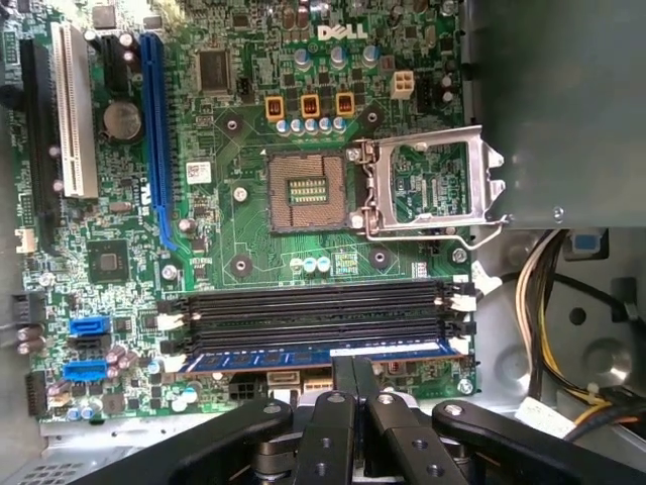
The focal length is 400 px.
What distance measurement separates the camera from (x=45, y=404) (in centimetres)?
21.6

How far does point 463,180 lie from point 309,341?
0.119 meters

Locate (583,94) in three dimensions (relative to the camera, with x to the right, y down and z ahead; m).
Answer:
(0.087, -0.051, 0.132)

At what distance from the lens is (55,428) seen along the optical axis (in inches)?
8.97

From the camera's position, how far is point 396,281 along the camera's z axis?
214mm

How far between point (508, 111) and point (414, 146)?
4.6 cm

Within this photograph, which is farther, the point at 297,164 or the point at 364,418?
the point at 297,164

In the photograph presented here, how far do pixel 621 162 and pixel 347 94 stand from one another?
0.424 feet

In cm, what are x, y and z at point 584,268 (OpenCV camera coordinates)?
(15.1, 1.2, 22.8)

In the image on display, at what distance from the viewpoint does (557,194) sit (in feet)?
0.490

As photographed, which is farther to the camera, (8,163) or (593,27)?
(8,163)

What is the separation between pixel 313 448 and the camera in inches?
3.41

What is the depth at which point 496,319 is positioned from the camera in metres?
0.228

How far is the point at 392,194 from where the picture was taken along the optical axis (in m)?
0.215

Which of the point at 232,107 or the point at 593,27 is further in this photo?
the point at 232,107

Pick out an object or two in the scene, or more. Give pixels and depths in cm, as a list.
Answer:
- open chip socket [308,191]: 21.4 cm
- ram [304,358]: 19.6 cm

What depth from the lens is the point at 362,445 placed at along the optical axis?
11.4 cm

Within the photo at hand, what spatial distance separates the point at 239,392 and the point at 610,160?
0.616 ft
